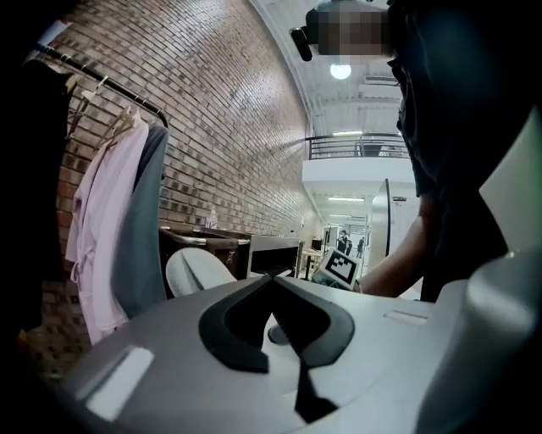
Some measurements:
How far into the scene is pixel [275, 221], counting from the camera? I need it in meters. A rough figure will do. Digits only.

1.9

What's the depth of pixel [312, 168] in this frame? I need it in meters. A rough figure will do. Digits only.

3.1

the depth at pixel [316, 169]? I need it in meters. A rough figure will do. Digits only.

3.1

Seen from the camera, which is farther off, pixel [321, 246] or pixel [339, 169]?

pixel [321, 246]

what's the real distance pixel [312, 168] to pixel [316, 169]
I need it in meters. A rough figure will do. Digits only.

0.1

